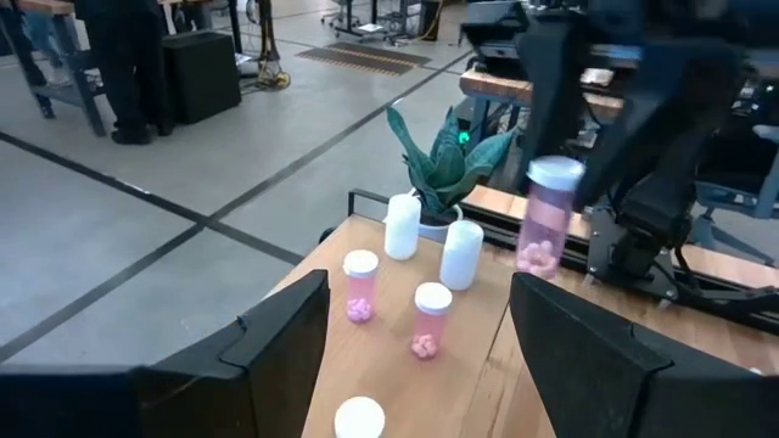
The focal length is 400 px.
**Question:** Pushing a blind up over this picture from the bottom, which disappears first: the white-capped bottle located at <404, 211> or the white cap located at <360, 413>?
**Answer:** the white cap

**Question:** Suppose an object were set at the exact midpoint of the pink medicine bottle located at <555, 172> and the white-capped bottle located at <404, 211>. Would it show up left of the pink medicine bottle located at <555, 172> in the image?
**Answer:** yes

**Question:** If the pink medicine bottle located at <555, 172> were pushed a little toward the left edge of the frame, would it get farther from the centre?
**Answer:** no

